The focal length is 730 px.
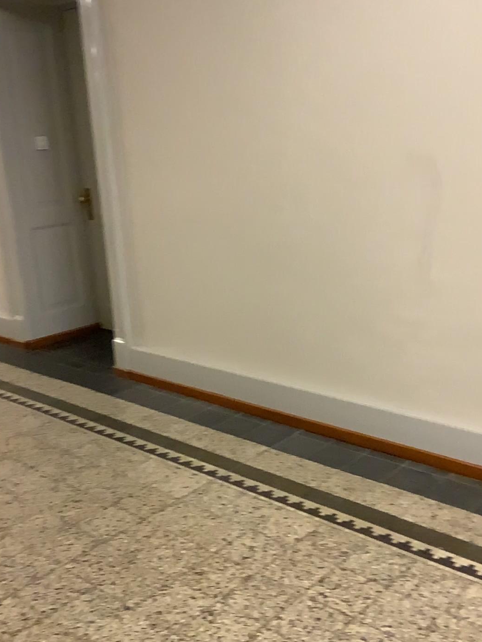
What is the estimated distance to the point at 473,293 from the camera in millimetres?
3001

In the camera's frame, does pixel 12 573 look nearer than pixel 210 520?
Yes

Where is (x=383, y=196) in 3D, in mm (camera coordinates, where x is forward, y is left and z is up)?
(3169, -613, 538)

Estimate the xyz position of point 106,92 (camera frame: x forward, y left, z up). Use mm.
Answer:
(4099, 749, 1274)

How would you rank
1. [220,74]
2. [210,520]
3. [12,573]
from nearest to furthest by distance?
[12,573], [210,520], [220,74]

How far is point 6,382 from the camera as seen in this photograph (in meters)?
4.60

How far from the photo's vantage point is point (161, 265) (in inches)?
167

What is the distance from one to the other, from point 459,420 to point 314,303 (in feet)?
2.88

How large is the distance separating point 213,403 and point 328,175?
145 centimetres

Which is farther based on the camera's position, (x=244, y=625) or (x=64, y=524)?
(x=64, y=524)

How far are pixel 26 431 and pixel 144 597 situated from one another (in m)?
1.68

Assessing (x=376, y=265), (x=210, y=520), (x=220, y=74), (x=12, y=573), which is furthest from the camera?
(x=220, y=74)

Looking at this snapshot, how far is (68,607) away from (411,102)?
230 centimetres

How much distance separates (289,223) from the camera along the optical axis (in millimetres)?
3544

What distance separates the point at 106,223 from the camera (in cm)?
440

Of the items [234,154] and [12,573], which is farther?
[234,154]

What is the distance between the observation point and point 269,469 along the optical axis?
10.9ft

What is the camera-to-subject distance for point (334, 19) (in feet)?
10.3

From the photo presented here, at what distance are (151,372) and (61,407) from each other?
571mm

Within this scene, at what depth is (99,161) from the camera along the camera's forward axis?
14.1 feet

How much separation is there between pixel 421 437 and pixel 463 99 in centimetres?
145

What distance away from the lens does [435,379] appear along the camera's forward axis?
3.20m

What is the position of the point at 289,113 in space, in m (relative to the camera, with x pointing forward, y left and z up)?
(3.39, -0.22, 0.96)
